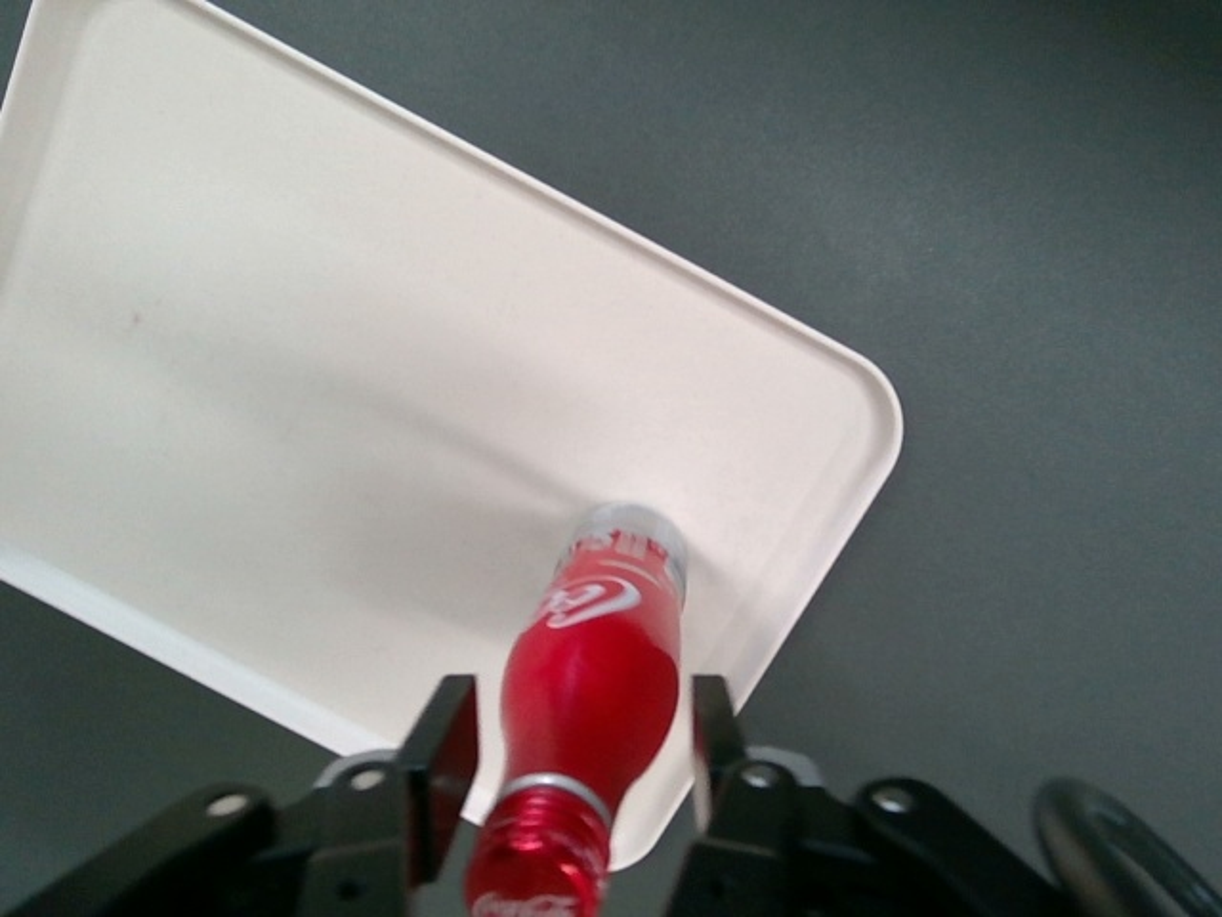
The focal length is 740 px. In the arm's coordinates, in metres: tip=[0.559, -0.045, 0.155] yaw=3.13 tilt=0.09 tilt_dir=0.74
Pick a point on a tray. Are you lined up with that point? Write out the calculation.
Tray: at (289, 383)
Going straight down, the gripper lands at: (573, 712)
Offset right in the image ≈ -0.134 m
Offset up in the image ≈ 0.059 m
Image right, in the arm's axes = (cos(yaw), sin(yaw)) = (cos(3.13), sin(3.13)) = (-1.000, 0.012)
Image up, in the arm's axes = (-sin(yaw), cos(yaw)) = (-0.012, -1.000)
Move = offset right * image right + offset up * image up = -0.134 * (-1.000, 0.012) + 0.059 * (-0.012, -1.000) = (0.133, -0.061) m
New position = tip + move = (0.559, -0.045) + (0.133, -0.061) = (0.692, -0.106) m
Distance to move = sqrt(0.133^2 + (-0.061)^2) = 0.146 m
Lined up (within 0.02 m)? 0.146 >= 0.02, so no
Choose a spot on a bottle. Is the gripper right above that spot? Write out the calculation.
Bottle: at (594, 650)
Going straight down, the gripper lands at: (573, 712)
Offset right in the image ≈ 0.003 m
Offset up in the image ≈ 0.007 m
Image right, in the arm's axes = (cos(yaw), sin(yaw)) = (cos(3.13), sin(3.13)) = (-1.000, 0.012)
Image up, in the arm's axes = (-sin(yaw), cos(yaw)) = (-0.012, -1.000)
Move = offset right * image right + offset up * image up = 0.003 * (-1.000, 0.012) + 0.007 * (-0.012, -1.000) = (-0.003, -0.007) m
New position = tip + move = (0.559, -0.045) + (-0.003, -0.007) = (0.556, -0.052) m
Distance to move = sqrt((-0.003)^2 + (-0.007)^2) = 0.008 m
Lined up (within 0.02 m)? 0.008 < 0.02, so yes
